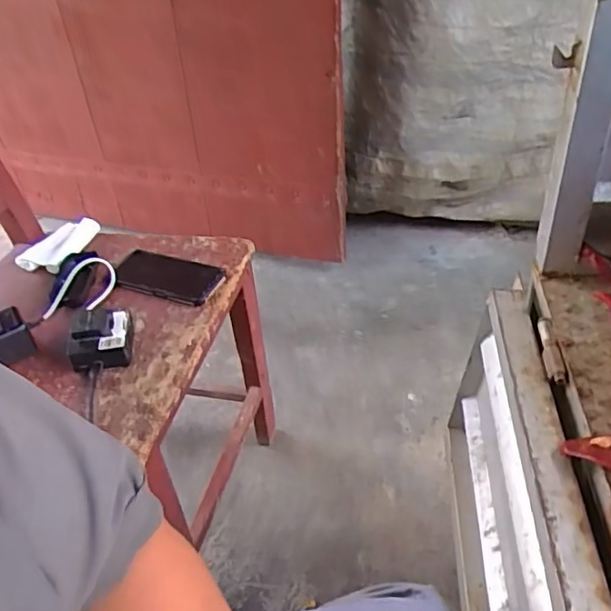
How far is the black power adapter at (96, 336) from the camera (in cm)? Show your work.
Endpoints: (67, 340), (132, 340)
True size ≈ 8.1 cm
Size in the image = 132 - 67 = 65 px
Focal length ≈ 580 px
Distance = focal length × true size / size in the image = 580 × 8.1 / 65 = 72.3 cm
